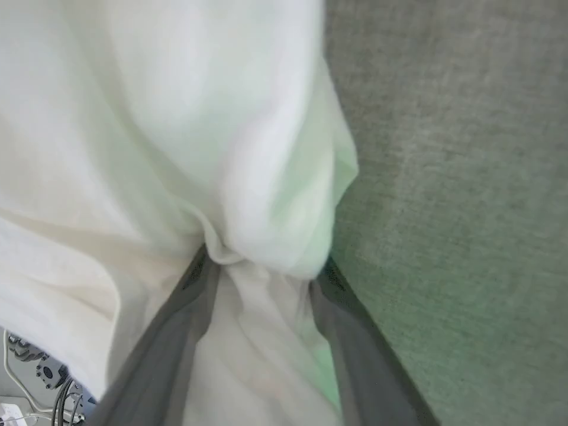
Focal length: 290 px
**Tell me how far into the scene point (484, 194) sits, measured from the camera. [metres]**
0.071

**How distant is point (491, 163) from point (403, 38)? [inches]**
1.3

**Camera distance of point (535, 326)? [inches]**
3.0

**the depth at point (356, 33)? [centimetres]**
6.7

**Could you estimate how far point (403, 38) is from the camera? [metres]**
0.065

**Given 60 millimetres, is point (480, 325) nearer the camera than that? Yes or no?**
no

